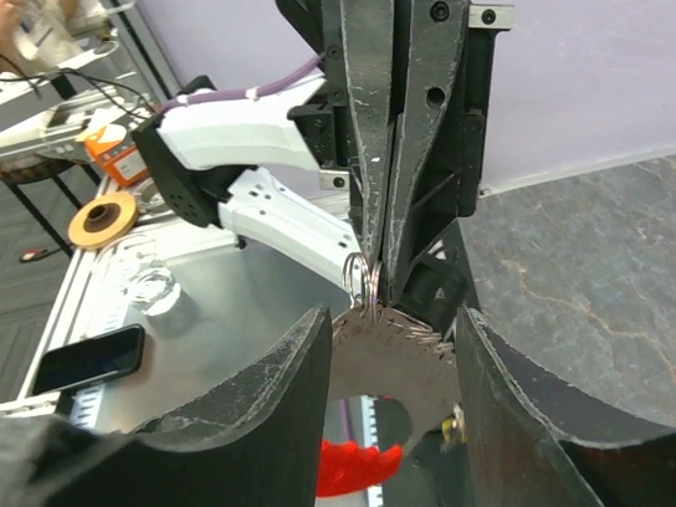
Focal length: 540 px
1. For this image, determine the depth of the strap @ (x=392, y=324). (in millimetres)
It's roughly 190 millimeters from the lens.
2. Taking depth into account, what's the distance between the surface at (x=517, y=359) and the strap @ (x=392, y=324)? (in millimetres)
Around 90 millimeters, point to point.
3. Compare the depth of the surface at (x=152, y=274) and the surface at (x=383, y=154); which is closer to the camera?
The surface at (x=383, y=154) is closer.
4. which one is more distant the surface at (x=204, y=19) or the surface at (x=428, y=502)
The surface at (x=204, y=19) is more distant.
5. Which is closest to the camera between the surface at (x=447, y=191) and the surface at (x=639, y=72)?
The surface at (x=447, y=191) is nearer.
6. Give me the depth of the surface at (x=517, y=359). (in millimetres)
It's roughly 102 millimeters from the lens.
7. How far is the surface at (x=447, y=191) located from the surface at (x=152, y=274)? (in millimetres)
Close to 624 millimeters.
